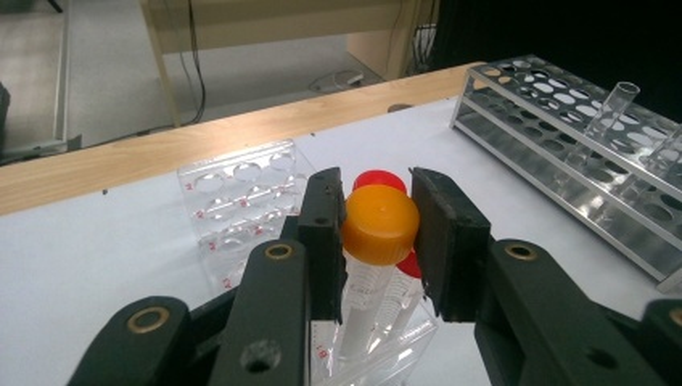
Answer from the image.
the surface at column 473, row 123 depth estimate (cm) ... 37.9
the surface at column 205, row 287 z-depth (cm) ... 23.8
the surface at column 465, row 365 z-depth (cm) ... 21.2
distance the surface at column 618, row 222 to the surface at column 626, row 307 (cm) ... 6.7
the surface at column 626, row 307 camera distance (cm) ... 24.9
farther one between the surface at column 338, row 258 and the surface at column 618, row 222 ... surface at column 618, row 222
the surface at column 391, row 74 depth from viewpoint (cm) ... 186.0
